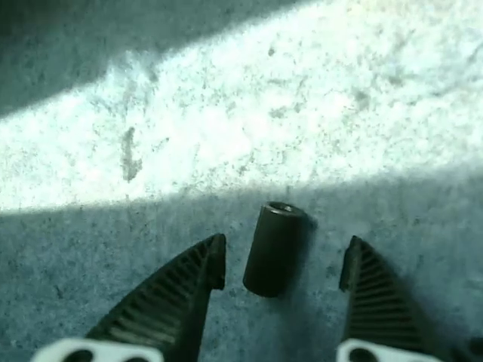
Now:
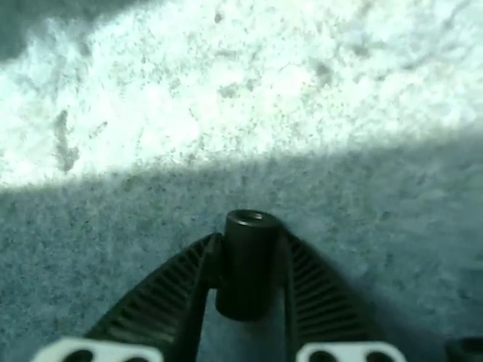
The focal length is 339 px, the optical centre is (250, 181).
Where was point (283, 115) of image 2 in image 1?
[325, 134]
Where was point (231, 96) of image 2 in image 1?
[280, 117]
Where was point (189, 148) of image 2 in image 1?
[240, 161]
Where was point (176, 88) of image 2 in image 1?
[231, 110]
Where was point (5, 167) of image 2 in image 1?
[75, 176]
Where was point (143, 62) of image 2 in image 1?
[204, 88]
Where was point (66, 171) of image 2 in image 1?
[129, 180]
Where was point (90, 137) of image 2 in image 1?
[153, 151]
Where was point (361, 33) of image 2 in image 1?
[396, 66]
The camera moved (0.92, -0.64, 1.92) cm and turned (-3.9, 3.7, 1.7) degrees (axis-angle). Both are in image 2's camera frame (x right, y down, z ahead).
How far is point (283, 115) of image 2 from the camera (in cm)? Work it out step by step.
Match in image 1: (325, 134)
Lens distortion: small
Without the rotation = (325, 134) rotated by (3.9, -3.7, -1.7) degrees = (301, 109)
Disparity in x = 301 − 283 = 18 px
Pixels from centre = 301 − 250 = 51 px
Depth = (focal length × move right − pixels from centre × move ahead) / disparity = (339 × 0.92 − 51 × 1.92) / 18 = (311.88 − 97.92) / 18 = 213.96 / 18 = 11.9 cm
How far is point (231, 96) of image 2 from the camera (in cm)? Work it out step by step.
Match in image 1: (280, 117)
Lens distortion: small
Without the rotation = (280, 117) rotated by (3.9, -3.7, -1.7) degrees = (256, 92)
Disparity in x = 256 − 231 = 25 px
Pixels from centre = 256 − 250 = 6 px
Depth = (focal length × move right − pixels from centre × move ahead) / disparity = (339 × 0.92 − 6 × 1.92) / 25 = (311.88 − 11.52) / 25 = 300.36 / 25 = 12.0 cm
